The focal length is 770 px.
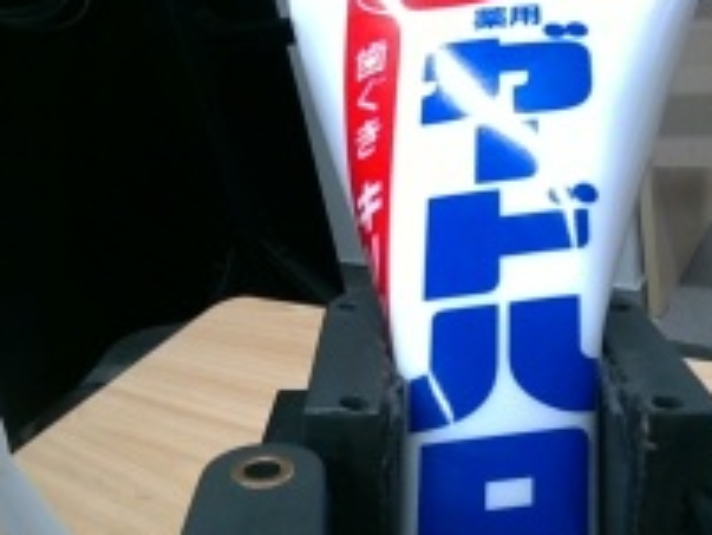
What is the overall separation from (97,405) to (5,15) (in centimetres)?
88.0

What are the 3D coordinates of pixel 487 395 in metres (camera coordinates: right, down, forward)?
(0.014, 0.014, 0.082)

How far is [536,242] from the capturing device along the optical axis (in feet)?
0.274

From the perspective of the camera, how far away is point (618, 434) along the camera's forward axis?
0.251 ft

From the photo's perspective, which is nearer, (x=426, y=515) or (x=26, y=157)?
(x=426, y=515)

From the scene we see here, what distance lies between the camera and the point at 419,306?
0.084m

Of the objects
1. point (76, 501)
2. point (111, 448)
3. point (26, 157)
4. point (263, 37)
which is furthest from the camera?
point (263, 37)

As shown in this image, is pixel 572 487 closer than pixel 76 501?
Yes

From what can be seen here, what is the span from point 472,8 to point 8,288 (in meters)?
1.265

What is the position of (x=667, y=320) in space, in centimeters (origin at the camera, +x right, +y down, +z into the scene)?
(59.3, 10.1, 141.8)

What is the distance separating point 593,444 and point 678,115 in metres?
1.330

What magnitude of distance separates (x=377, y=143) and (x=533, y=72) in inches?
0.75

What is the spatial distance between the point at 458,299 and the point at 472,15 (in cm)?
3.2

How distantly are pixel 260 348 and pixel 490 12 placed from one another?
490 mm

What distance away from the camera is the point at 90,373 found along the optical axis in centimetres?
135.4

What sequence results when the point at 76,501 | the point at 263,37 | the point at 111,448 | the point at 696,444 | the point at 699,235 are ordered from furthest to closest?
the point at 699,235, the point at 263,37, the point at 111,448, the point at 76,501, the point at 696,444

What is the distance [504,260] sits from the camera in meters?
0.083

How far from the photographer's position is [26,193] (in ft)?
4.101

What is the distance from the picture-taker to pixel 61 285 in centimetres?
130.3

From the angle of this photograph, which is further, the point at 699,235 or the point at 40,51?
the point at 699,235

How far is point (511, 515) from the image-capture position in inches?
3.17

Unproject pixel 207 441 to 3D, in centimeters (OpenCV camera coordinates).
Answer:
(-9.0, 10.7, 47.6)

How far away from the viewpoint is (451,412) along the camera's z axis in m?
0.082
